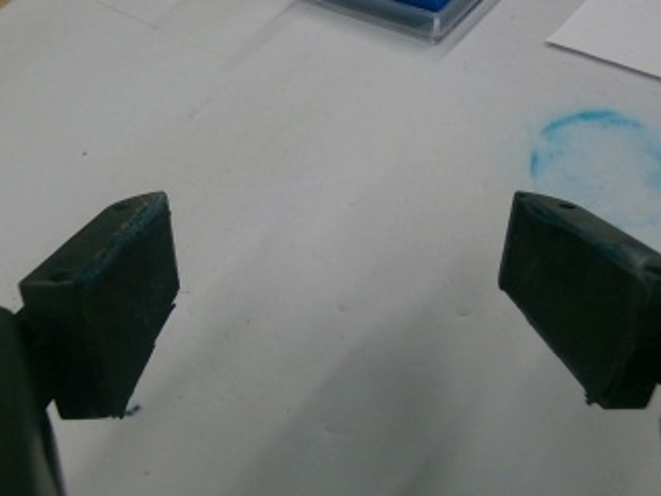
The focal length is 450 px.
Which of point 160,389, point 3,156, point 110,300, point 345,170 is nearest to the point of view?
point 110,300

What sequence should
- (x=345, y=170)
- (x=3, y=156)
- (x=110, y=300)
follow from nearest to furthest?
1. (x=110, y=300)
2. (x=345, y=170)
3. (x=3, y=156)

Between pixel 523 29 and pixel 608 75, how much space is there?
0.134ft

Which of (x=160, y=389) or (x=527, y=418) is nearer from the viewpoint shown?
(x=527, y=418)

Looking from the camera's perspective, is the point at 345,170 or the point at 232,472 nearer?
the point at 232,472

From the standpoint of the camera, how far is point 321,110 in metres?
0.188

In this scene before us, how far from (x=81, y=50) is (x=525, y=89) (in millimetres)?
245

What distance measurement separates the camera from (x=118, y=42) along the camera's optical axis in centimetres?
25.3

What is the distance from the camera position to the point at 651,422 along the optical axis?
0.110 m

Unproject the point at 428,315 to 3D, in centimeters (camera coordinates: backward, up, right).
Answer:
(-13.4, -2.0, 2.9)

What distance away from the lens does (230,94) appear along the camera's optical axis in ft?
0.679

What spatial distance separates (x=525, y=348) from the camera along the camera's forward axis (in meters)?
0.124

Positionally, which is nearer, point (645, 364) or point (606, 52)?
point (645, 364)

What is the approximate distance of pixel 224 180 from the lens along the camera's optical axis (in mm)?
179

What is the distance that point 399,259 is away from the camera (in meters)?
0.145

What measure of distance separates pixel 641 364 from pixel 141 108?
8.66 inches

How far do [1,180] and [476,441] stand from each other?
0.235 metres

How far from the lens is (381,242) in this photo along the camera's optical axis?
0.150m

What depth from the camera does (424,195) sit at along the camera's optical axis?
156 mm

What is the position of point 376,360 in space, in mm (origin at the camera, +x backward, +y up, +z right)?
(-130, -33, 13)

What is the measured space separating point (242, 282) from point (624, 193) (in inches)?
4.94

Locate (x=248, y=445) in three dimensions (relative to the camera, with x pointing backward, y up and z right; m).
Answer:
(-0.125, -0.056, -0.023)

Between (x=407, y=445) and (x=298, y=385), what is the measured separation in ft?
0.113
